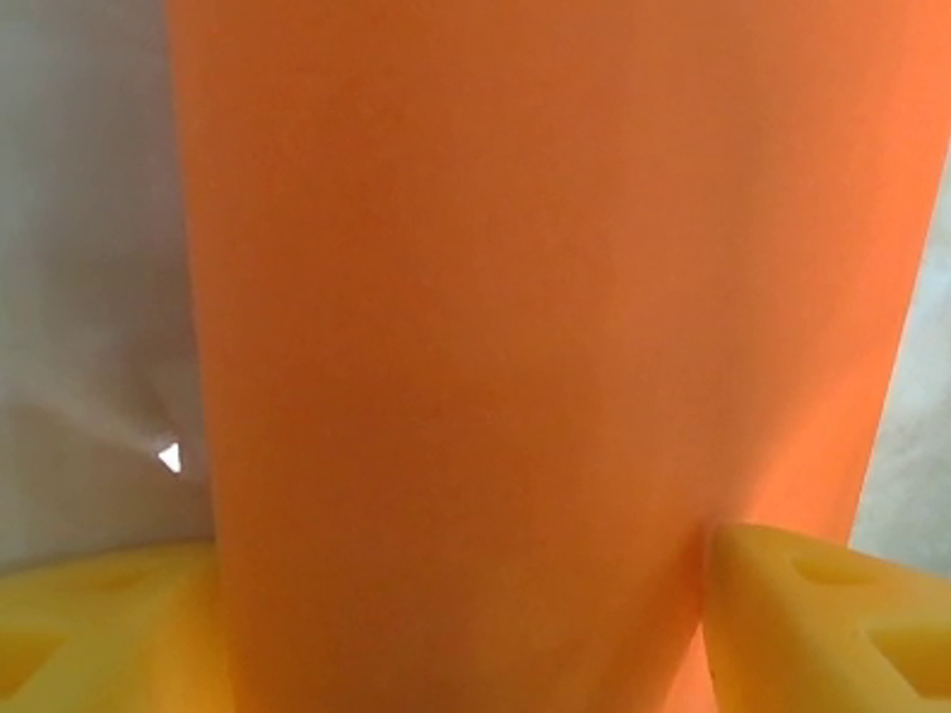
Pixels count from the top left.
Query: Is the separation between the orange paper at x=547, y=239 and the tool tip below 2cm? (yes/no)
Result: no
